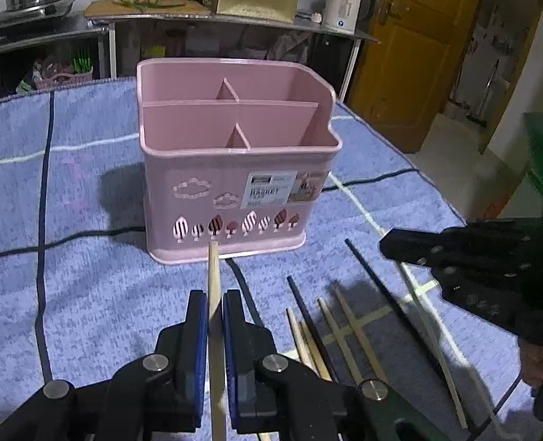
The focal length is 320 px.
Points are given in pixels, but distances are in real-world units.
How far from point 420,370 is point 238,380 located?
0.23 m

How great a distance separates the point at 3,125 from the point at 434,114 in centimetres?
227.3

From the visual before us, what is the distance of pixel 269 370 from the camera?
0.254ft

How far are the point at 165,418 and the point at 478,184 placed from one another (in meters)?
2.63

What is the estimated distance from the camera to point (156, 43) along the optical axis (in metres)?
1.20

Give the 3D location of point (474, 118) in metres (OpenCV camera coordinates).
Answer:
(2.633, -1.240, 3.336)

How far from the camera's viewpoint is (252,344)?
89mm

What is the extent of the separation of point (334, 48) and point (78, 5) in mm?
1259

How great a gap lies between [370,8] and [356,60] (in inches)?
11.53

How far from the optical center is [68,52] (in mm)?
854

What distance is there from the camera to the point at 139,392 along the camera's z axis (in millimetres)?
64

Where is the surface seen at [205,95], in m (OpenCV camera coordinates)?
(-0.054, -0.108, 0.259)

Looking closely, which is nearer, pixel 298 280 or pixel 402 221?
pixel 298 280

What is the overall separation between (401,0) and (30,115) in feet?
5.19

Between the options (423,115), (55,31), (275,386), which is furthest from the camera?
(423,115)

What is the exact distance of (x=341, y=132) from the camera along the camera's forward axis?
0.49m

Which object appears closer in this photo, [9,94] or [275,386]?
[275,386]

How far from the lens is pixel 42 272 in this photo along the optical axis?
213mm

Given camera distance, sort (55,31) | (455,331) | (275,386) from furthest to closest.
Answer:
(55,31) > (455,331) > (275,386)

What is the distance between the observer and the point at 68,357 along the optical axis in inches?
6.94

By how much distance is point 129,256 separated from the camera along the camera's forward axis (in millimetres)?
250

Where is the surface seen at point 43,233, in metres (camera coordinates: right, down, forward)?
(-0.206, 0.013, 0.239)

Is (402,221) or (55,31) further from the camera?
(55,31)
